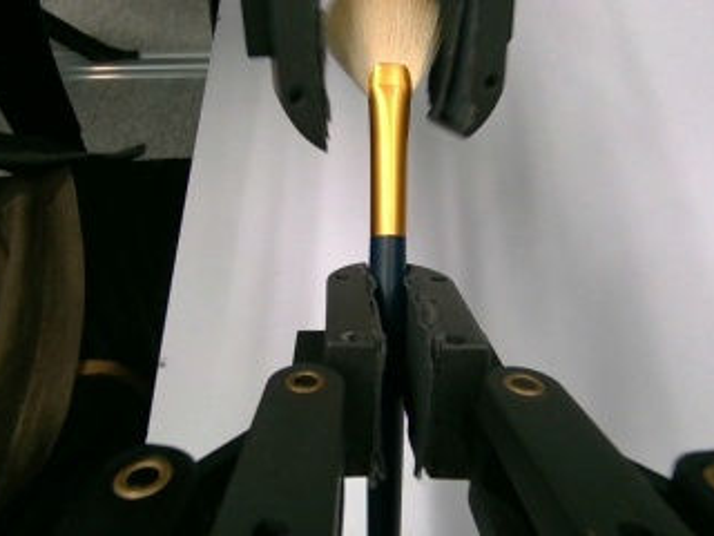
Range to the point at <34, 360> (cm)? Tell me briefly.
Around 27.0 centimeters.

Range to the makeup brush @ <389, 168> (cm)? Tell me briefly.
Around 9.4 centimeters.

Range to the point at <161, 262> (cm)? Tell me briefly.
Around 33.9 centimeters.

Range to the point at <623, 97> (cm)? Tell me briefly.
Around 24.7 centimeters.

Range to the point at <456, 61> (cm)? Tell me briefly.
Around 8.5 centimeters.

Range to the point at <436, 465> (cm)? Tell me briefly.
Around 7.8 centimeters.

